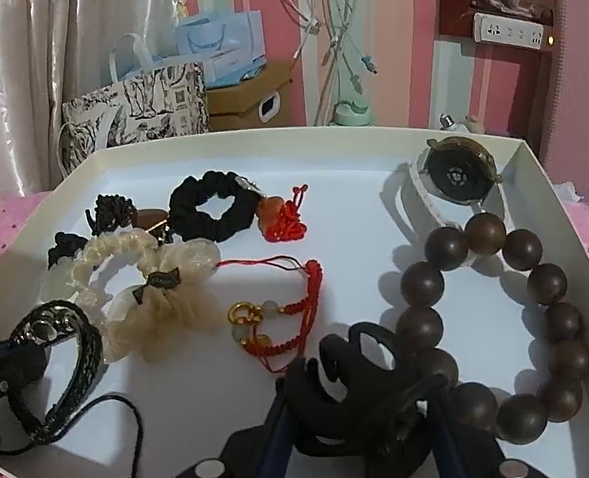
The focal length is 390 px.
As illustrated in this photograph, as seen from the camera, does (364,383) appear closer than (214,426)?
Yes

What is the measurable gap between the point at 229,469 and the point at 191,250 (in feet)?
0.441

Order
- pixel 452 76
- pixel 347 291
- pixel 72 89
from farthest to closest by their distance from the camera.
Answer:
1. pixel 452 76
2. pixel 72 89
3. pixel 347 291

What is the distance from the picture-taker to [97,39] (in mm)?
581

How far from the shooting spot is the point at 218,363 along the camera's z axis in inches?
6.23

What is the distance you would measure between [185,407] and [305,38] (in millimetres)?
823

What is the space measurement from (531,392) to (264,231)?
6.18 inches

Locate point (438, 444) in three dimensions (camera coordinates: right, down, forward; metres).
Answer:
(0.036, 0.053, 0.084)

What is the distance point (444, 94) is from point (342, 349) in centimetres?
81.0

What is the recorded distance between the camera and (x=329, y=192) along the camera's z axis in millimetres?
243

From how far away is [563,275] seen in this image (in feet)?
0.455

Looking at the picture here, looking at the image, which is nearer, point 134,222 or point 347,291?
point 347,291

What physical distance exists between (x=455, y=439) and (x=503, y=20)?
79.9 centimetres

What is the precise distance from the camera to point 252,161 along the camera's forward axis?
0.270 m

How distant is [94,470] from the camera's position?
12.4cm

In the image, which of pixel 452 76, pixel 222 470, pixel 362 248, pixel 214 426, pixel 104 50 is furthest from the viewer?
pixel 452 76

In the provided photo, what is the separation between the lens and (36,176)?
444mm

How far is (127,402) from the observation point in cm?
14.7

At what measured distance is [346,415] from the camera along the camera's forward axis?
0.098 meters

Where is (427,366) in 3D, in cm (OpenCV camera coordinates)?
(4.5, 4.4, 12.2)

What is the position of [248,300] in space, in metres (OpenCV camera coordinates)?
(-0.022, 0.029, 0.183)

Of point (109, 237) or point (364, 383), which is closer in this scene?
point (364, 383)

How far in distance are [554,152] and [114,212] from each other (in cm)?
73.9
